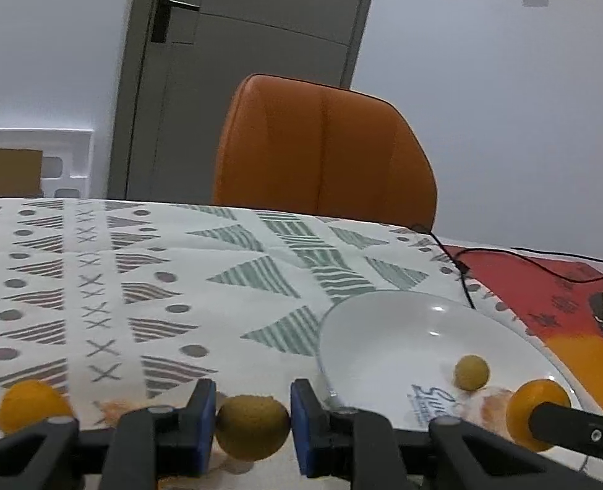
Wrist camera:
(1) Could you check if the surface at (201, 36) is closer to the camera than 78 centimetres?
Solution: no
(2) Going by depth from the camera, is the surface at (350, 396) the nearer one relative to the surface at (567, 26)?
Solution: yes
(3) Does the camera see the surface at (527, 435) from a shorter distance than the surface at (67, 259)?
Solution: yes
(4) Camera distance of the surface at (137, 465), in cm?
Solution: 7.1 centimetres
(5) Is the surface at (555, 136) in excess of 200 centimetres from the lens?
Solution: no
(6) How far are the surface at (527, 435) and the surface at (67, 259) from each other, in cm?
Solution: 36.0 centimetres
